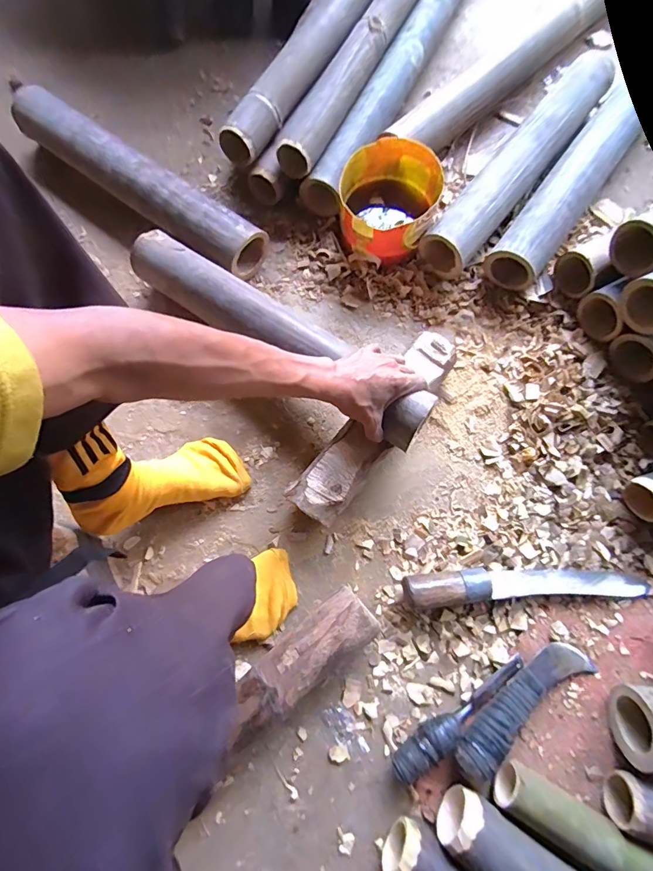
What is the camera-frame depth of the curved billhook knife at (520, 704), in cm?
49.8
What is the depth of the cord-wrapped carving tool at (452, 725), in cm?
49.8
